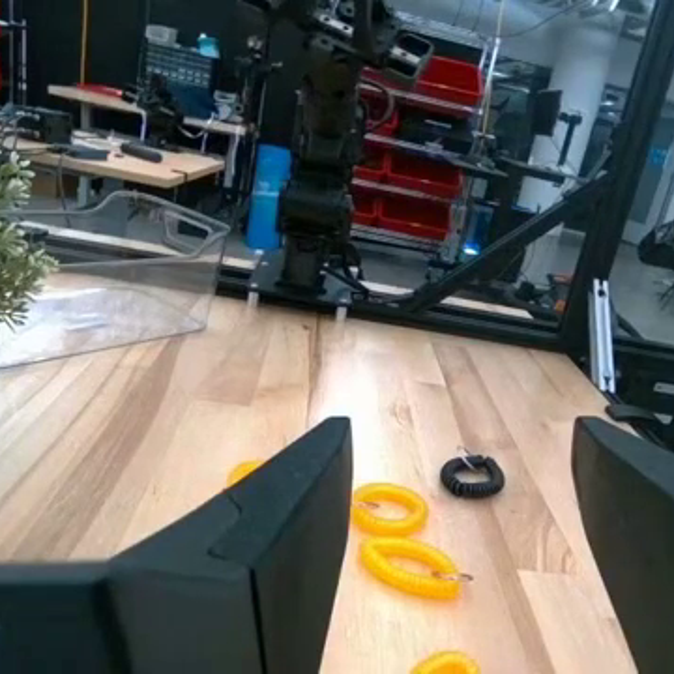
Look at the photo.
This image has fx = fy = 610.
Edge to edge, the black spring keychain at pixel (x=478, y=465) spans four centimetres.
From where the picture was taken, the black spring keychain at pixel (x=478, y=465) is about forty-eight centimetres away.
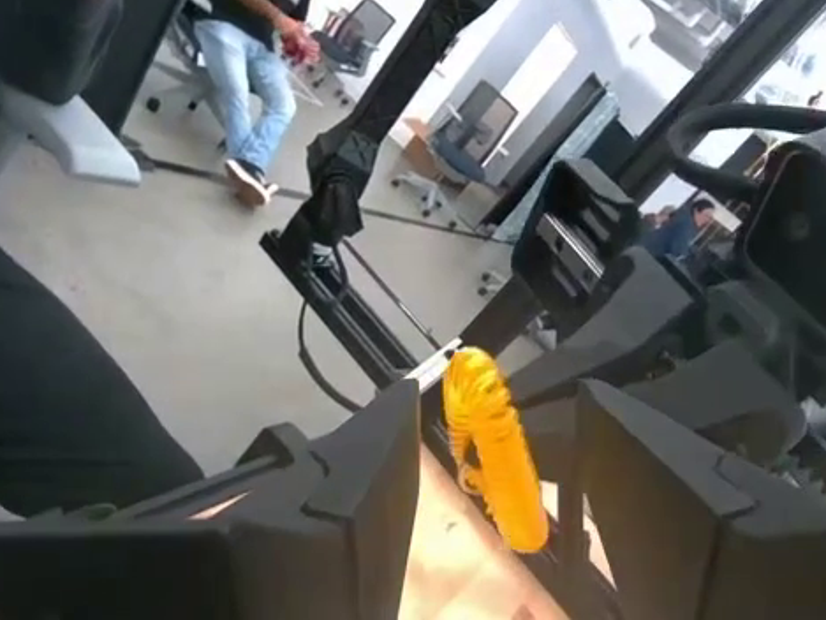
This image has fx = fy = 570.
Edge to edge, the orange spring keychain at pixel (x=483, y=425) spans two centimetres.
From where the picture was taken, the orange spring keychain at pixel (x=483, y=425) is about thirteen centimetres away.
